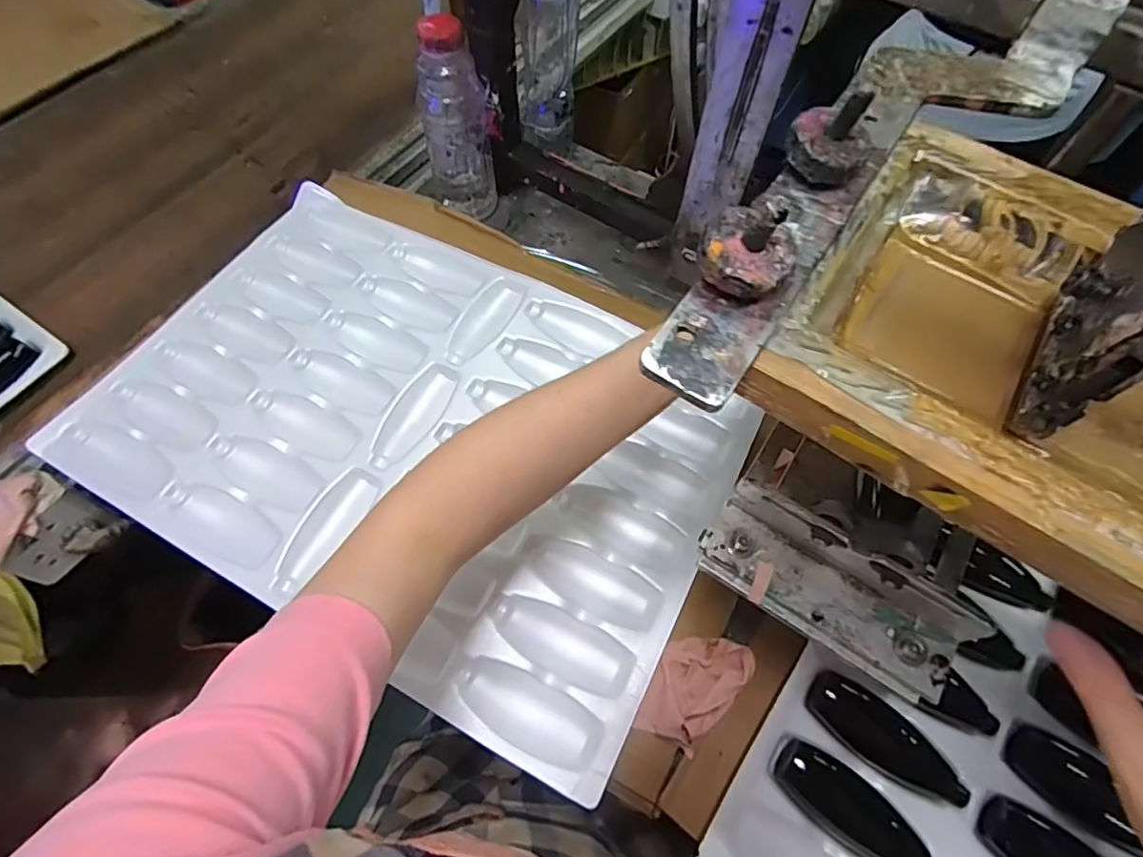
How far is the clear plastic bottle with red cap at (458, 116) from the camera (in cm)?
57.0
